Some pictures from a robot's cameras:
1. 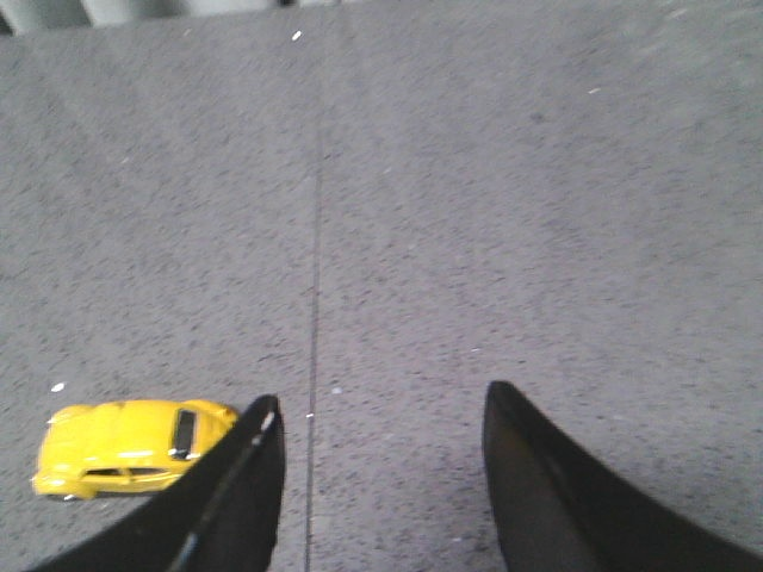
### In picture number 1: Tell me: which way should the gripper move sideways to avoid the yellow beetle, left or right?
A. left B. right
B

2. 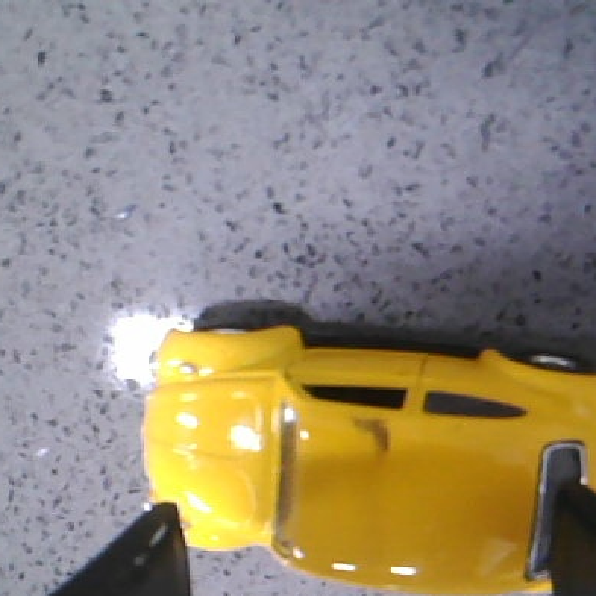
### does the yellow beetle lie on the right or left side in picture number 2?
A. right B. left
A

